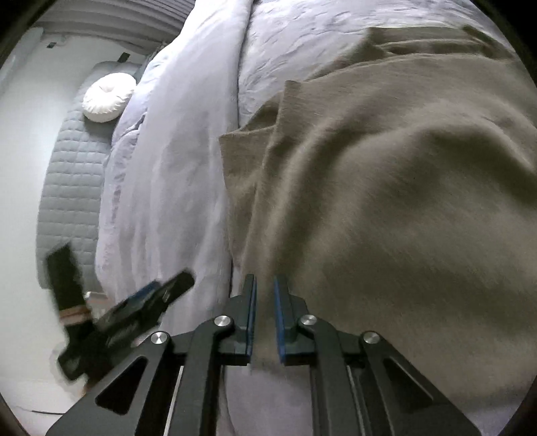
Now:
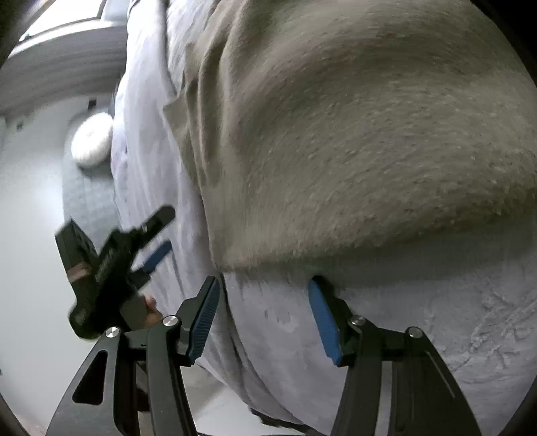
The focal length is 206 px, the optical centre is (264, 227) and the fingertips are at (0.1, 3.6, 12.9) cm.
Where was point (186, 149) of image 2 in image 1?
[240, 209]
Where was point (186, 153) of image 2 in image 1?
[238, 213]
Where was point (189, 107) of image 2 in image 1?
[268, 168]
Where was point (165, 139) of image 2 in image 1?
[205, 166]
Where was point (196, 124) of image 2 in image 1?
[271, 196]
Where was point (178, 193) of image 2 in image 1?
[203, 242]
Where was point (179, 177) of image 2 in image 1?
[212, 227]
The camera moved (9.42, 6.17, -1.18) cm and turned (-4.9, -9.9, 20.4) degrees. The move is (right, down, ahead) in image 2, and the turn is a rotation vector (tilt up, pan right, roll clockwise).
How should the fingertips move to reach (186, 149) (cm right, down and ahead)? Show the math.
In image 1: (240, 209)
Lens distortion: too large to triangulate
Estimated depth: about 21.7 cm
Right of the camera: about -9.2 cm
Down from the camera: about -9.2 cm
From the fingertips = (right, down, depth) - fingertips = (-9.2, -9.2, 21.7) - (0.1, 3.6, 12.9) = (-9.3, -12.8, 8.8) cm
Would the fingertips close on that exact spot? no
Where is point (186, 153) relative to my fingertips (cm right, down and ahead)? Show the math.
In image 1: (238, 213)
Lens distortion: too large to triangulate
Estimated depth: about 21.9 cm
Right of the camera: about -9.2 cm
Down from the camera: about -8.8 cm
From the fingertips = (right, down, depth) - fingertips = (-9.2, -8.8, 21.9) - (0.1, 3.6, 12.9) = (-9.3, -12.4, 9.0) cm
Would the fingertips close on that exact spot? no
